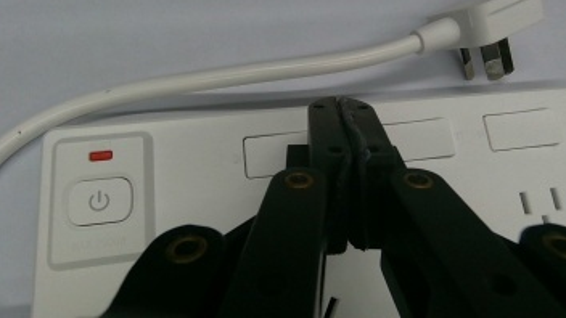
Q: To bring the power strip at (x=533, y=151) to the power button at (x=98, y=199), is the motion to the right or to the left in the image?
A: Left
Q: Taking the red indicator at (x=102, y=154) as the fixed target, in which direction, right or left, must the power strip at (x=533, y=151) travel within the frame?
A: Left
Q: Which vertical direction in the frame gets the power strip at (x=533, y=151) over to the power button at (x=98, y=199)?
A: Down
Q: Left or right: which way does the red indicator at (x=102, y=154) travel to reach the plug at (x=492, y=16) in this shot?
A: Right
